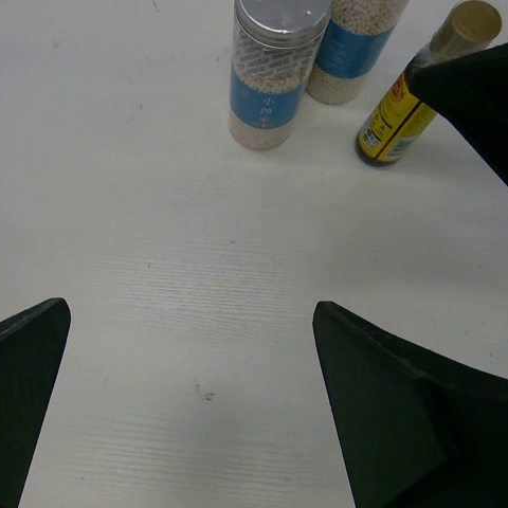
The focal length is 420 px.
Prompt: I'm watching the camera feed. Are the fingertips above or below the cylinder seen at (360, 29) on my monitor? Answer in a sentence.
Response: In the image, the fingertips are below the cylinder seen at (360, 29).

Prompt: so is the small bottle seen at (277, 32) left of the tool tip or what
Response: no

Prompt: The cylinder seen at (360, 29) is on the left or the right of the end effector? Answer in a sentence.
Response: In the photo, the cylinder seen at (360, 29) is found to the right of the gripper.

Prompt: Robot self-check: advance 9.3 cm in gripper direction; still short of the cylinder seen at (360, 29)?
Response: yes

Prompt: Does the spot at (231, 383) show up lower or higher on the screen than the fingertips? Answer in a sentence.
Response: In the frame, the spot at (231, 383) appears lower than the fingertips.

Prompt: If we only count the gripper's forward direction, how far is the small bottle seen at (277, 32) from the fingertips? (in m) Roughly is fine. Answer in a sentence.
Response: In the gripper's forward direction, the gap from the tips to the small bottle seen at (277, 32) measures 0.16 m.

